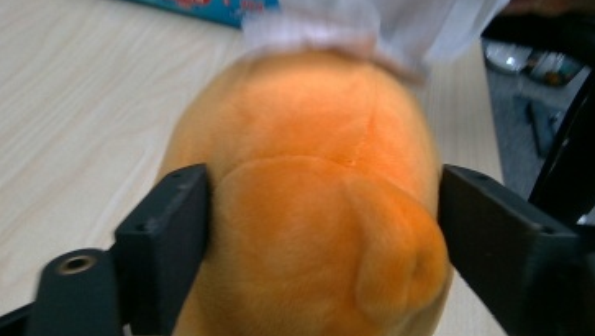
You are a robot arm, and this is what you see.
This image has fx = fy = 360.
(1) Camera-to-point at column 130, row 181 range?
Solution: About 20.8 centimeters
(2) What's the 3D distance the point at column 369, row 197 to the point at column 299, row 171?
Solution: About 1.7 centimeters
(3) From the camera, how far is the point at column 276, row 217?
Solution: About 7.9 centimeters
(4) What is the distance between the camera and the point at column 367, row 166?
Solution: About 8.2 centimeters
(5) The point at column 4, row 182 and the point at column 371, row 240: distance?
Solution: About 22.0 centimeters
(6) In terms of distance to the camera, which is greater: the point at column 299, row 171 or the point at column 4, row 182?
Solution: The point at column 4, row 182
